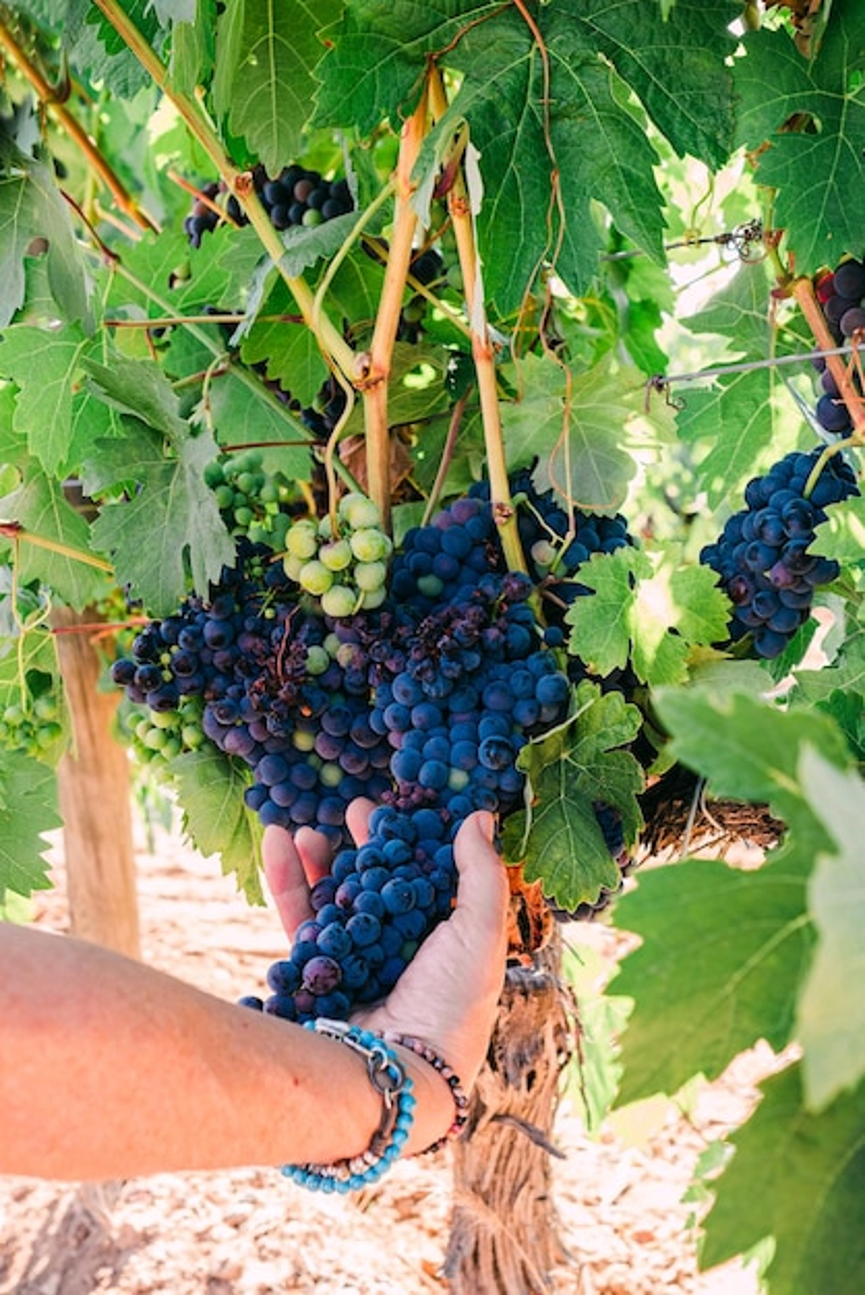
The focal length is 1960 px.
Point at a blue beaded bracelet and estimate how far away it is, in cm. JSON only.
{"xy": [388, 1124], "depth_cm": 75.7}
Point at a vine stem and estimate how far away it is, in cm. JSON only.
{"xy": [483, 350], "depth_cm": 93.1}
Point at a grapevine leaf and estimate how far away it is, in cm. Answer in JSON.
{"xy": [710, 967], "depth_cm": 60.9}
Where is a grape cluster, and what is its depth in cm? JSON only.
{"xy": [363, 716], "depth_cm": 93.0}
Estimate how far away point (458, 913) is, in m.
0.834
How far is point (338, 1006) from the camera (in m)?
0.789
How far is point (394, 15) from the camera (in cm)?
85.5
